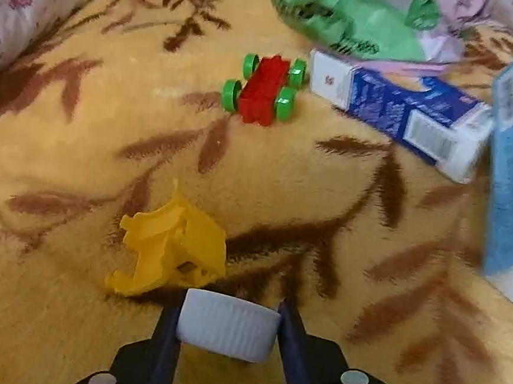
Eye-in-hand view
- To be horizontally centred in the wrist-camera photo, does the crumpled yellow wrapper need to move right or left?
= right
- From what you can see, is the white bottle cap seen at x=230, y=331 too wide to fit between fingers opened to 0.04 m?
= no
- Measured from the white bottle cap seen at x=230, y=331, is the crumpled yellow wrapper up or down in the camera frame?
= up
